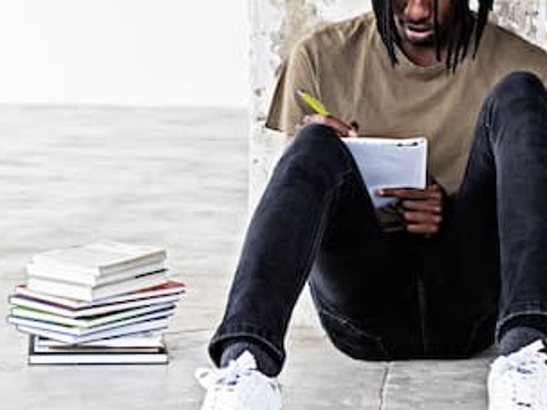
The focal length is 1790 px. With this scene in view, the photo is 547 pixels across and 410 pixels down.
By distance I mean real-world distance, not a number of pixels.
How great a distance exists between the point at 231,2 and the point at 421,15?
5482 millimetres

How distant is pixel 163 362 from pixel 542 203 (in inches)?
32.5

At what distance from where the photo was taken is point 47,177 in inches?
223

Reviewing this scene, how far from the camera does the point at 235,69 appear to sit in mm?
8281

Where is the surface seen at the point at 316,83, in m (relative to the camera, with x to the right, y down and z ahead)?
(0.07, -0.20, 2.96)

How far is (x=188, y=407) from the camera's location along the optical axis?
2.85m

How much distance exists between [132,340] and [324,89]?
570 millimetres

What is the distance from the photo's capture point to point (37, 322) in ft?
10.2

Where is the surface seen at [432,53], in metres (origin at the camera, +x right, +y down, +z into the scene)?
(0.26, -0.25, 2.96)

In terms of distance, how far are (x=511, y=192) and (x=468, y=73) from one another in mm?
390

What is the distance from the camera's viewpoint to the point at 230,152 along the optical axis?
646 cm

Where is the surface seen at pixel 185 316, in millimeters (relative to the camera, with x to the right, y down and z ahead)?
(-175, 221, 3549)

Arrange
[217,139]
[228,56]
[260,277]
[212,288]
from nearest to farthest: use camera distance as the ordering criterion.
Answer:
[260,277] → [212,288] → [217,139] → [228,56]

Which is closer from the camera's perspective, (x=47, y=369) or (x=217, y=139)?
(x=47, y=369)

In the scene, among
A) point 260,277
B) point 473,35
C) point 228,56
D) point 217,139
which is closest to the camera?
point 260,277

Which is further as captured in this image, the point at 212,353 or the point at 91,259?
the point at 91,259

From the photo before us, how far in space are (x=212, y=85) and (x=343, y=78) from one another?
5391 mm

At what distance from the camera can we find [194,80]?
8337 millimetres

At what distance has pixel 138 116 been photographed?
25.6 ft

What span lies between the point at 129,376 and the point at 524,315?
2.52 feet

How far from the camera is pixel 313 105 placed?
2871 millimetres

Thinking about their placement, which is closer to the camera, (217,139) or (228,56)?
(217,139)

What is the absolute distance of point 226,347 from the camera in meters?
2.52
